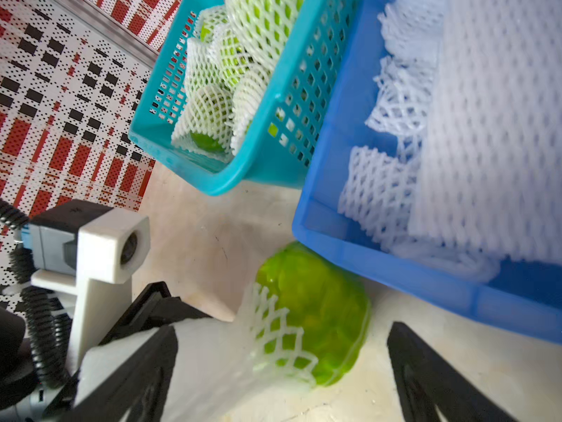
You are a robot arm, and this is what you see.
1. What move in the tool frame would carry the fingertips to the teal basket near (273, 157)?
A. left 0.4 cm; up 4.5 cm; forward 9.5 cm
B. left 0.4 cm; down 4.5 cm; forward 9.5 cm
A. left 0.4 cm; up 4.5 cm; forward 9.5 cm
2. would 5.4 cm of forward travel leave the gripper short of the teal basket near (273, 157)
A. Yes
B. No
A. Yes
